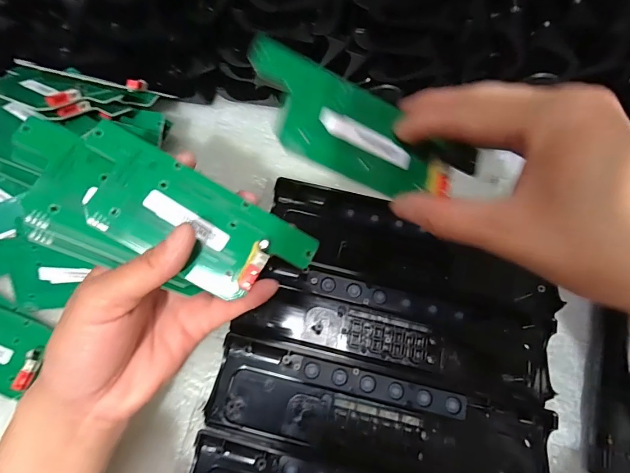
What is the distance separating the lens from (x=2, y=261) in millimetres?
310

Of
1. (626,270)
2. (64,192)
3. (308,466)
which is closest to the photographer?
(626,270)

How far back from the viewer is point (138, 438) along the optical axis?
28.0cm

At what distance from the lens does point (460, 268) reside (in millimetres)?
324

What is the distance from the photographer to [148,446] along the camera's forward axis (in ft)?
0.917

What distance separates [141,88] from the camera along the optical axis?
0.340m

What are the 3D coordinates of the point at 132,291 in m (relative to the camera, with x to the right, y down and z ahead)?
(-0.088, 0.027, 0.183)

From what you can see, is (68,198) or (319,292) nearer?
(68,198)

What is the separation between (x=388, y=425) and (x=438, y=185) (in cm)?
18.8

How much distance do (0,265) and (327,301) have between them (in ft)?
0.885

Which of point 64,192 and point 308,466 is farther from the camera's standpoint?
point 308,466

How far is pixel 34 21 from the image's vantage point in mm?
339

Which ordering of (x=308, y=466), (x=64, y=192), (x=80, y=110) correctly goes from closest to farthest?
(x=64, y=192), (x=308, y=466), (x=80, y=110)

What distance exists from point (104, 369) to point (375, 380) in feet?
0.626

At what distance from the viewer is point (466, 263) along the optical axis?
0.322 m

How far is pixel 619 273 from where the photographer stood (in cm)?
14.0

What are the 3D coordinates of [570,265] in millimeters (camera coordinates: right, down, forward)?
(99, 11, 148)

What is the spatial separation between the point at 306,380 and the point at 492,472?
5.83 inches

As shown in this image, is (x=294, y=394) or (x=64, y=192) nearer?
(x=64, y=192)

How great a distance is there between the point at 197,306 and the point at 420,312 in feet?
0.598

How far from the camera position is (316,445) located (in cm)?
27.9

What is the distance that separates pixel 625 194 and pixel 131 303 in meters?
0.210

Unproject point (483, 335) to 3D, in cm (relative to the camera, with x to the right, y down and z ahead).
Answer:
(13.5, 8.0, 30.5)
